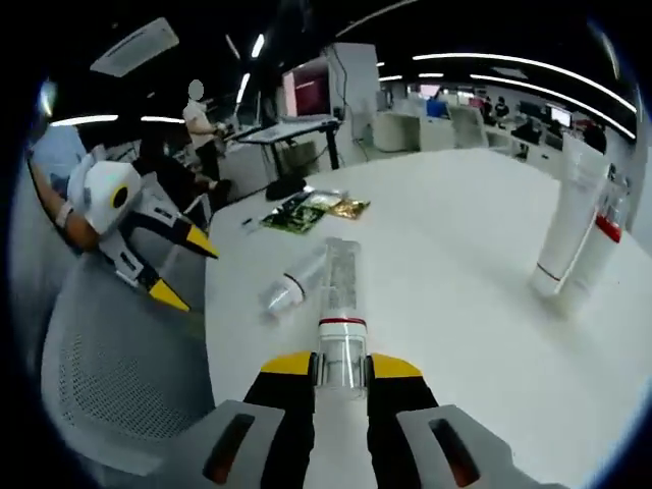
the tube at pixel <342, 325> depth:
11.7 centimetres.
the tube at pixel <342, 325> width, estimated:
2.5 centimetres.
